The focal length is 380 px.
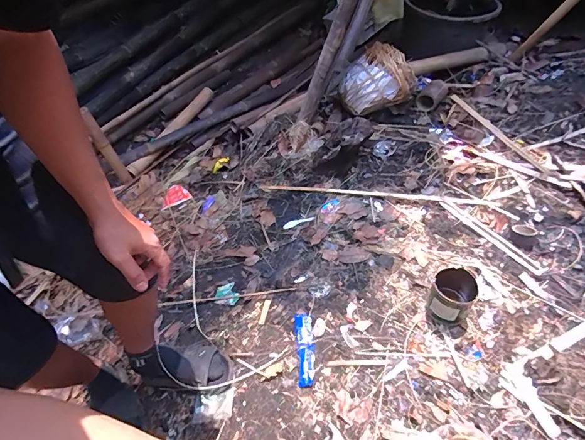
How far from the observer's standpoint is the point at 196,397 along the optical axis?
0.92m

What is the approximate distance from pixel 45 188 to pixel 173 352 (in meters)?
0.56

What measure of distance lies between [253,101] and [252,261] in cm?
116.1

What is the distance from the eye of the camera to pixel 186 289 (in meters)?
1.25

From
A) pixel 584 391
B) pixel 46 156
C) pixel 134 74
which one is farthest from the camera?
pixel 134 74

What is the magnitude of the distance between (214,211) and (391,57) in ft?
3.05

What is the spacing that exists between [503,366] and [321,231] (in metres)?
0.63

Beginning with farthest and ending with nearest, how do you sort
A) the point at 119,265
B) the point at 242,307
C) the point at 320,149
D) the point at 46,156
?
1. the point at 320,149
2. the point at 242,307
3. the point at 119,265
4. the point at 46,156

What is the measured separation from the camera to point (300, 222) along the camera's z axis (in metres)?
1.30

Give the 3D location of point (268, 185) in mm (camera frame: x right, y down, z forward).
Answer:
(-95, -138, 1514)

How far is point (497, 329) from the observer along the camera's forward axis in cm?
93.9

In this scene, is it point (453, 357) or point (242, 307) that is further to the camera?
point (242, 307)

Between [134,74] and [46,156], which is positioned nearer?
[46,156]

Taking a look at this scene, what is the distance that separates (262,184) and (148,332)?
31.40 inches

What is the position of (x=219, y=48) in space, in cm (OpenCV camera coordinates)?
(-51.6, -120.8, 265.2)

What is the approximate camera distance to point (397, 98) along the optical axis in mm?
1517

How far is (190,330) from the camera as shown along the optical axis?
43.16 inches

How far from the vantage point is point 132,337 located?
0.83m

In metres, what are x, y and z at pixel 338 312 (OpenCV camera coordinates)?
(0.127, 0.253, 1.035)

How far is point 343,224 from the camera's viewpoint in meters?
1.25

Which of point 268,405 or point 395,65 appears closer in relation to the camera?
point 268,405

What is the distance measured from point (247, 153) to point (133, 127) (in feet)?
2.97

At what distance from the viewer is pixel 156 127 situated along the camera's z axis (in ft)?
6.92
